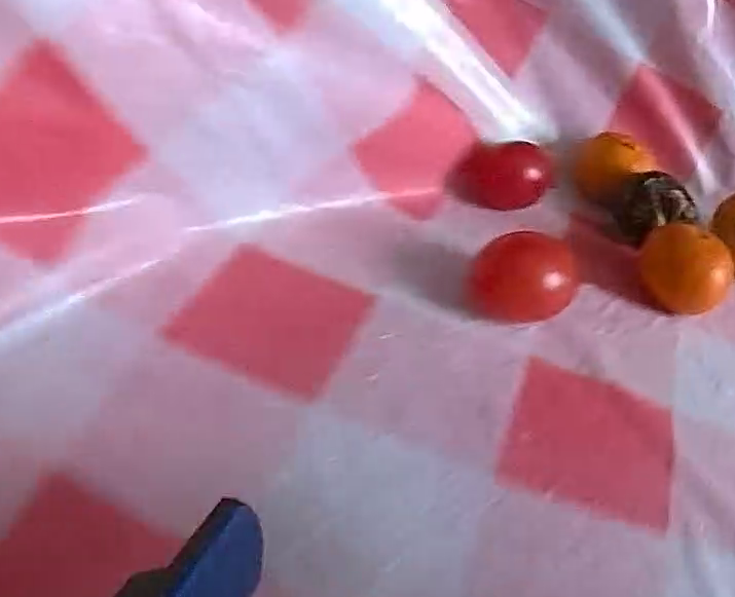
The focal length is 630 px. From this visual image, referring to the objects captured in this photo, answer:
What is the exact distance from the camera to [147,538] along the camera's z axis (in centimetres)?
14.8

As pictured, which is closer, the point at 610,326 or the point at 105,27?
the point at 105,27

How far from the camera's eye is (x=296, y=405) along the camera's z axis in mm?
188

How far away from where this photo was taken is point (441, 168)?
0.916ft

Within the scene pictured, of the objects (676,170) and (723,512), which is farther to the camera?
(676,170)

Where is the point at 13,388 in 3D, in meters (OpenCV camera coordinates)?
(-0.112, 0.025, 0.174)

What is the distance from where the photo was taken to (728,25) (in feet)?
0.90

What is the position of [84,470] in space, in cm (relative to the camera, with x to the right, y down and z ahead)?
(-8.1, 4.5, 16.0)

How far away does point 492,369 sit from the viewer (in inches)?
8.29

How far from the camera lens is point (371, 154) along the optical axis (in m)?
0.26

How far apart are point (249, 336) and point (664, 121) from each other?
251mm

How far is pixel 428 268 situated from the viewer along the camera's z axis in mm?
246

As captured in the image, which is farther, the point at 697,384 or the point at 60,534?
the point at 697,384

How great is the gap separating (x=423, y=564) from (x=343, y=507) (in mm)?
26

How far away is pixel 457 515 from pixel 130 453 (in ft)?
0.31

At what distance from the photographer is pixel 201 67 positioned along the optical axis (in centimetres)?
19.1

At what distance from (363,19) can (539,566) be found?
0.706 ft

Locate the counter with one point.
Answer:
(13, 11)

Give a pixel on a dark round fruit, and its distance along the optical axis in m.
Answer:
(656,203), 0.269 m
